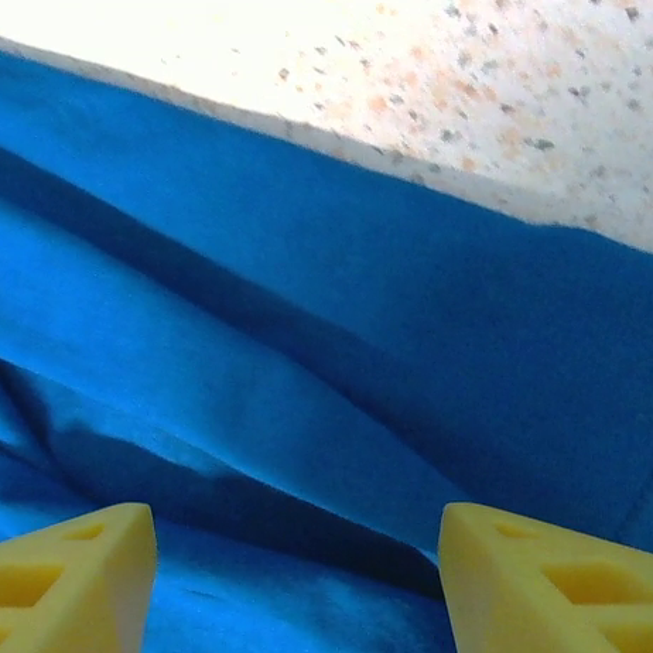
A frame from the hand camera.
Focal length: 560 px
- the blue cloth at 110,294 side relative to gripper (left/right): left
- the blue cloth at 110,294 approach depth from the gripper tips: 2 inches
